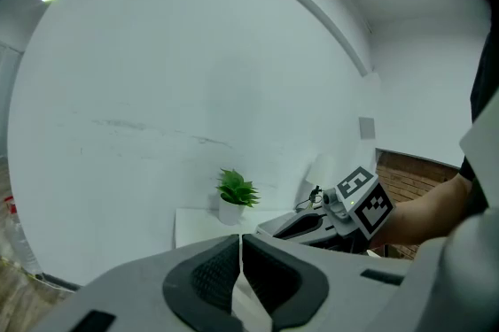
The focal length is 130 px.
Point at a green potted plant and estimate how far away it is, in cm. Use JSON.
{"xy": [239, 193], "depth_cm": 47.3}
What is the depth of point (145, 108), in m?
0.388
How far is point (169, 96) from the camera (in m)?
0.410
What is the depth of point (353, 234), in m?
0.135
